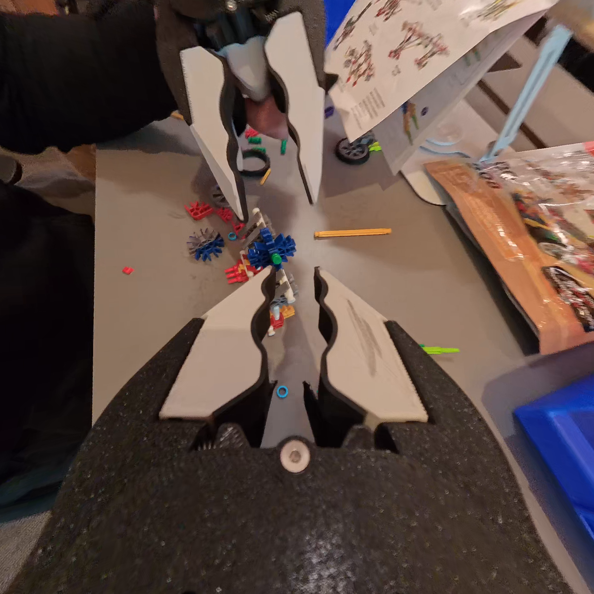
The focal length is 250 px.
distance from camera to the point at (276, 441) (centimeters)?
20.1
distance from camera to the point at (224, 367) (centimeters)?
7.5
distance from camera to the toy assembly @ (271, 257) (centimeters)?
17.0
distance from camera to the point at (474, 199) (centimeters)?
28.4
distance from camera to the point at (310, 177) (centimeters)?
15.9
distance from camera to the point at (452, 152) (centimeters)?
33.3
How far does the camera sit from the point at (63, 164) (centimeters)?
130.6
